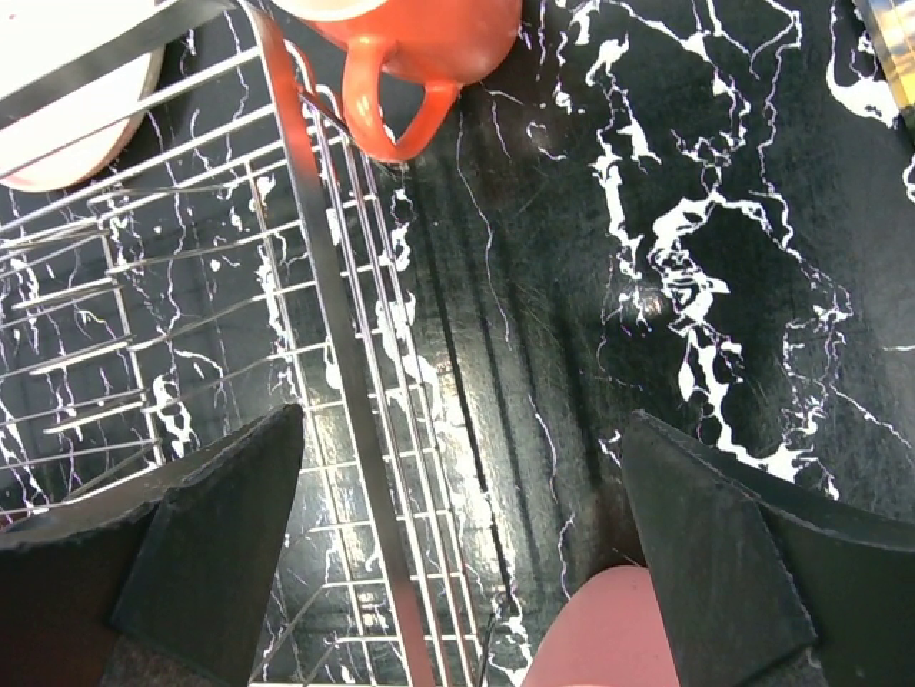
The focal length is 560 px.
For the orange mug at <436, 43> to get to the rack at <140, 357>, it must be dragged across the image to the left.
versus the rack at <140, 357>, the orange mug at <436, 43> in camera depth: closer
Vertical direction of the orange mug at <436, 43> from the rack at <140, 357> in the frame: up
